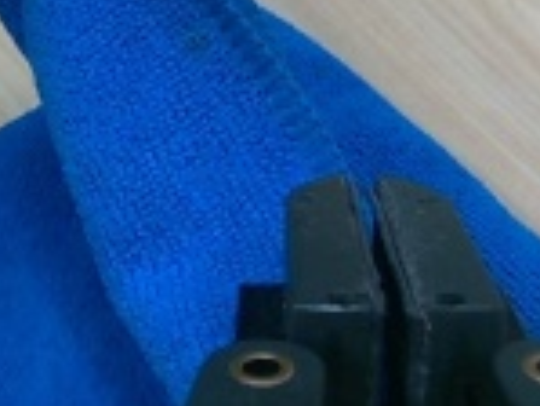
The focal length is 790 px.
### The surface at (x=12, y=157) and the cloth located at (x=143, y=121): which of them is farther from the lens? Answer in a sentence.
For the surface at (x=12, y=157) versus the cloth located at (x=143, y=121), the deeper object is the surface at (x=12, y=157).

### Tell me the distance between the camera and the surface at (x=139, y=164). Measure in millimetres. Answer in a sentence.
The photo places the surface at (x=139, y=164) at a depth of 125 mm.

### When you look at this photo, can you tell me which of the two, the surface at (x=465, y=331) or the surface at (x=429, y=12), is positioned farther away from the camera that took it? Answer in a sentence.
Between the surface at (x=465, y=331) and the surface at (x=429, y=12), the greater distance from the camera belongs to the surface at (x=429, y=12).

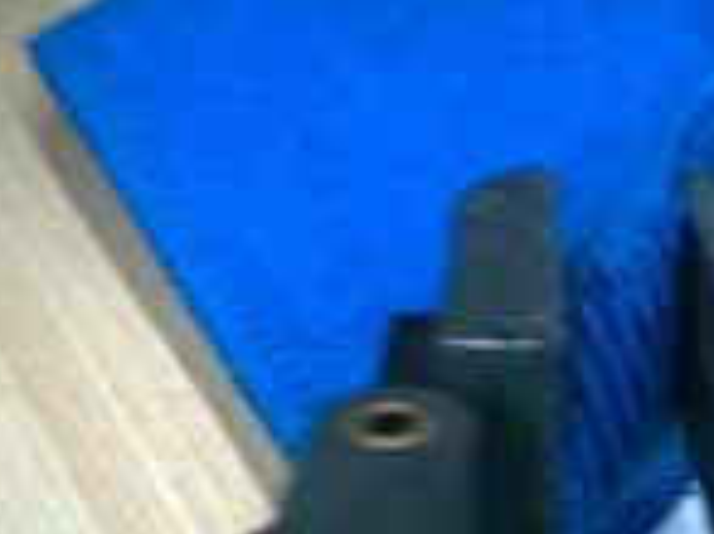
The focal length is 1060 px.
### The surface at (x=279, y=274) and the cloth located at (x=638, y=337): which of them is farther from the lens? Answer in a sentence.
For the surface at (x=279, y=274) versus the cloth located at (x=638, y=337), the deeper object is the surface at (x=279, y=274).

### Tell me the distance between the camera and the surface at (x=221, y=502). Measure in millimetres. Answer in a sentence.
The photo places the surface at (x=221, y=502) at a depth of 142 mm.

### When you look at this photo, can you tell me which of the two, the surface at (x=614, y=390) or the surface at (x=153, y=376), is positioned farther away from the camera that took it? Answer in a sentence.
Between the surface at (x=614, y=390) and the surface at (x=153, y=376), the greater distance from the camera belongs to the surface at (x=153, y=376).

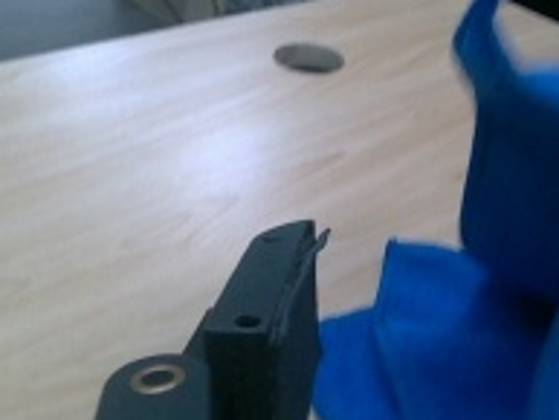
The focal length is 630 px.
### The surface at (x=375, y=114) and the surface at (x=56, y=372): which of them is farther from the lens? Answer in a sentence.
For the surface at (x=375, y=114) versus the surface at (x=56, y=372), the deeper object is the surface at (x=375, y=114).

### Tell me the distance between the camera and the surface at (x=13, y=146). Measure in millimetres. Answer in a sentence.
The photo places the surface at (x=13, y=146) at a depth of 340 mm.

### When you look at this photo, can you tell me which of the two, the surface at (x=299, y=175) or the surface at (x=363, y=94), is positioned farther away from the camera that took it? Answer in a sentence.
Between the surface at (x=299, y=175) and the surface at (x=363, y=94), the greater distance from the camera belongs to the surface at (x=363, y=94).

